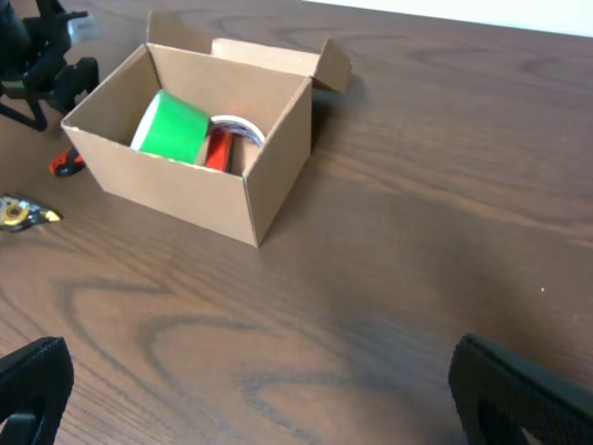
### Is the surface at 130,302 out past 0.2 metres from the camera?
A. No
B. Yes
B

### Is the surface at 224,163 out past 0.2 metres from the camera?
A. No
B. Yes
B

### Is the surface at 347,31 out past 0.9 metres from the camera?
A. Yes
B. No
B

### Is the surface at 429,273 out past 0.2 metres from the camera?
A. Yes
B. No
A

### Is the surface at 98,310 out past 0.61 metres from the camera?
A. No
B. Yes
A

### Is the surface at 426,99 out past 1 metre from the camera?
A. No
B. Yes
A

